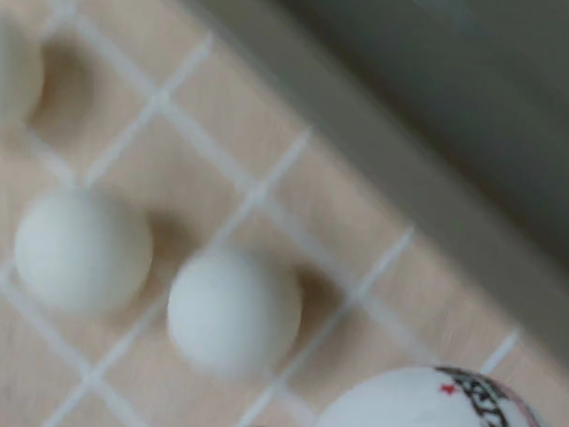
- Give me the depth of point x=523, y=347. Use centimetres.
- 25.9 centimetres
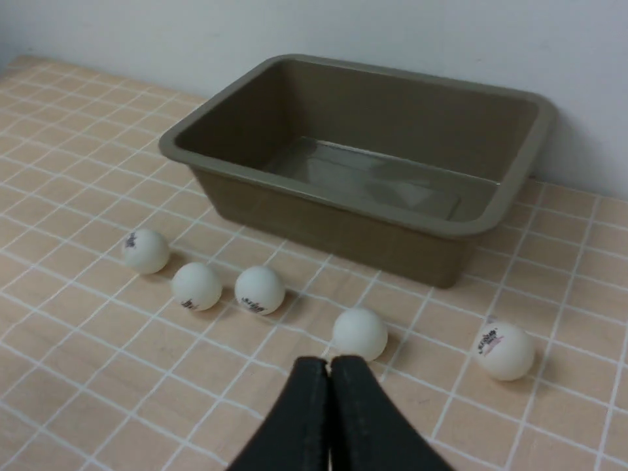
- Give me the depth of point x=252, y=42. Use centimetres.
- 71.7 centimetres
